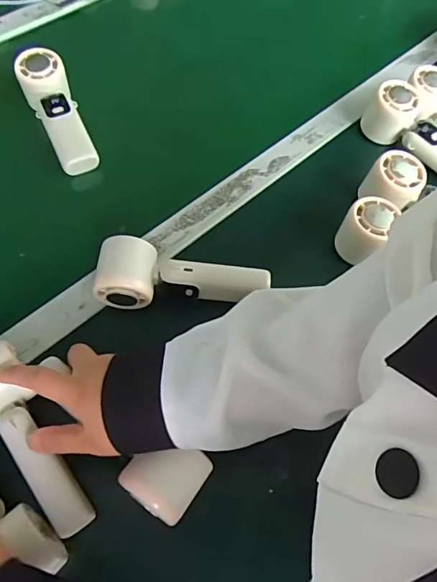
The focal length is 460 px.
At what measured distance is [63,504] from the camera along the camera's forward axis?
1.131 ft

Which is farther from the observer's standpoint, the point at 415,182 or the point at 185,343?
the point at 415,182

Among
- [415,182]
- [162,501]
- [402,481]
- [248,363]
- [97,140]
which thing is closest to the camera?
[402,481]

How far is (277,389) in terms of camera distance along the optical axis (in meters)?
0.296

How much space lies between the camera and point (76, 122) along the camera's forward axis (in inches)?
21.31

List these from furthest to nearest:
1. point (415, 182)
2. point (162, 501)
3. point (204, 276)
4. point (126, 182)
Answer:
point (126, 182) > point (415, 182) > point (204, 276) > point (162, 501)

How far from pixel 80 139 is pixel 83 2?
0.307m

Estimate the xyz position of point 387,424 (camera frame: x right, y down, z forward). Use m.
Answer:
(0.072, 0.057, 0.193)

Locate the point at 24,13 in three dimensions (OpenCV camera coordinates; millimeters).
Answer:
(-289, -414, 679)

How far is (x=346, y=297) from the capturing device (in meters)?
0.315

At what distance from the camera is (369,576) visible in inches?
6.12

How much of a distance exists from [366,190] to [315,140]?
0.112 metres

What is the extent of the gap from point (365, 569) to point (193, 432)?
15.9 centimetres

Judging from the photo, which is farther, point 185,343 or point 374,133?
point 374,133

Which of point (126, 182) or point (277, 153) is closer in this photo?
point (277, 153)

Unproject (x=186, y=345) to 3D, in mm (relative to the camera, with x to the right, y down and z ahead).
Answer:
(-24, 41, 341)

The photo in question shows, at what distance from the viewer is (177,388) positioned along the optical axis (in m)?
0.311

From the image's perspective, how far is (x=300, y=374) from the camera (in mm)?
295

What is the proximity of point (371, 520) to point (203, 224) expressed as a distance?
382mm

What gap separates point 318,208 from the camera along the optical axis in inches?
21.13

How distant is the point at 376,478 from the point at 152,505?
7.97 inches

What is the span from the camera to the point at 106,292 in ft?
1.398
